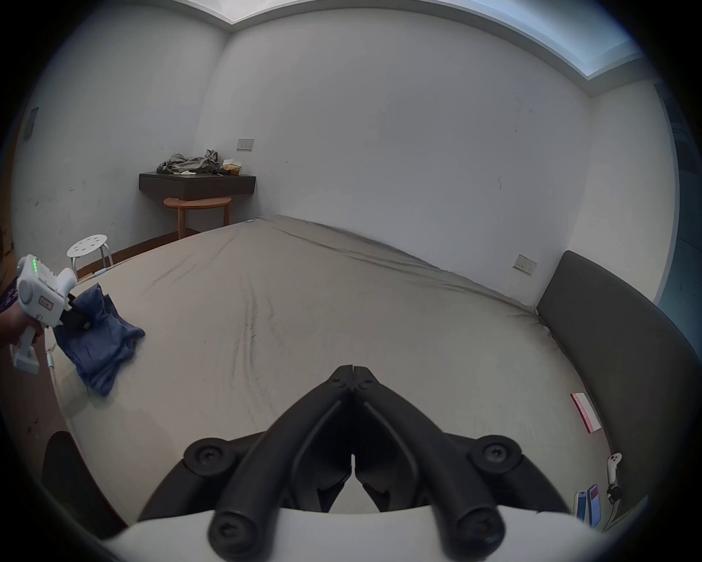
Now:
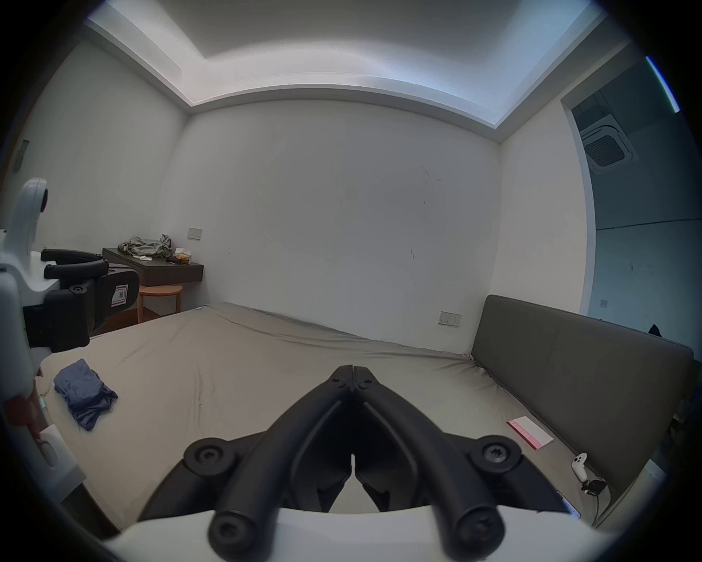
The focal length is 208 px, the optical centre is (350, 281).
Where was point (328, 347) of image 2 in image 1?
[401, 270]
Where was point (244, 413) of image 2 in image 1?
[313, 347]
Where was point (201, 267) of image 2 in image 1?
[253, 178]
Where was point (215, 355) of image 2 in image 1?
[271, 270]
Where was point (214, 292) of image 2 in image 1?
[267, 205]
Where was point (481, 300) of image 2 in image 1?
[558, 254]
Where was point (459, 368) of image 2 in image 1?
[526, 321]
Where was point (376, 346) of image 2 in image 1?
[448, 278]
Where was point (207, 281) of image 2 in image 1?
[260, 192]
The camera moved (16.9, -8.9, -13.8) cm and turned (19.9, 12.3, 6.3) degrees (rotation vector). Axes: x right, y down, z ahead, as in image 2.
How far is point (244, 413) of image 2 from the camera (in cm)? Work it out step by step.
Match in image 1: (313, 347)
Lens distortion: too large to triangulate
Estimated depth ≈ 48.3 cm
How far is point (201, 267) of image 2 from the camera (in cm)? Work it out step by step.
Match in image 1: (253, 178)
Lens distortion: too large to triangulate
Estimated depth ≈ 145.2 cm
